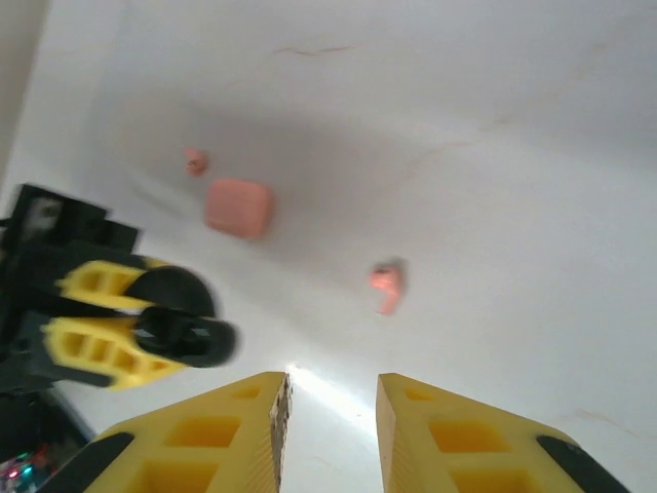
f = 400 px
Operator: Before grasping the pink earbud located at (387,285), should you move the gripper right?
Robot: yes
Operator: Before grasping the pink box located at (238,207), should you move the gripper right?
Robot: no
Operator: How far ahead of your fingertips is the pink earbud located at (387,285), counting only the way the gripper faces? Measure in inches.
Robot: 6 inches
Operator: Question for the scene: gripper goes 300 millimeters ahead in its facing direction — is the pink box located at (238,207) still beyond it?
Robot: no
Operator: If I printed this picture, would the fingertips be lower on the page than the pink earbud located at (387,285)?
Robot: yes
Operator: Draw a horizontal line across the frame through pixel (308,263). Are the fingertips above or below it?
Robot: below
